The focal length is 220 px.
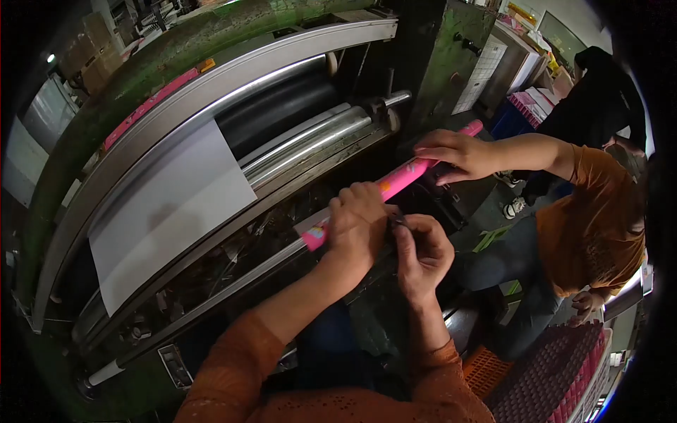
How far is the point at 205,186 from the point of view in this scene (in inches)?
12.86

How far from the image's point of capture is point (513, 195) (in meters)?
1.179

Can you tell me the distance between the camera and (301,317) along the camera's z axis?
0.256 meters

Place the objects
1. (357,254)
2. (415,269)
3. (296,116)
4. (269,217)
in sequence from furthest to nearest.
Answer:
1. (269,217)
2. (296,116)
3. (357,254)
4. (415,269)

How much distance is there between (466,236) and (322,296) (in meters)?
1.272

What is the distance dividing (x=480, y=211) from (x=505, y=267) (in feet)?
2.643

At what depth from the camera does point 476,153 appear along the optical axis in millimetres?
278

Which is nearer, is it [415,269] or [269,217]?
[415,269]

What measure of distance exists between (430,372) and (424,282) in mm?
200

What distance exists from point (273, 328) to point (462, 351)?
89.9 cm

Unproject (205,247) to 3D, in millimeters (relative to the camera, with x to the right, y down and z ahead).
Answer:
(-206, 53, 308)

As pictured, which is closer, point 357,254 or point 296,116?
point 357,254

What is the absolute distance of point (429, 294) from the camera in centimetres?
24.3

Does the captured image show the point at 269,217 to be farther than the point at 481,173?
Yes

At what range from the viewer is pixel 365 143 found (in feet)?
1.238

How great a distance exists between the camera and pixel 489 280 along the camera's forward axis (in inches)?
22.91

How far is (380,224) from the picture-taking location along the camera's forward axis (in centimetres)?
28.4

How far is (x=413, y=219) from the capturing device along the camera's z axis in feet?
0.766

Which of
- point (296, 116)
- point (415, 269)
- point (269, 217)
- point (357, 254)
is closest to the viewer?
point (415, 269)

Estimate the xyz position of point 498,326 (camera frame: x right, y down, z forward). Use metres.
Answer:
(0.822, 0.551, 0.721)

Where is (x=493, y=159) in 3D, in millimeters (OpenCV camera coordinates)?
(271, -94, 280)

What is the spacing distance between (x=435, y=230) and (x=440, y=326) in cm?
17.0

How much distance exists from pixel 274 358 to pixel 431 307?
0.229 meters
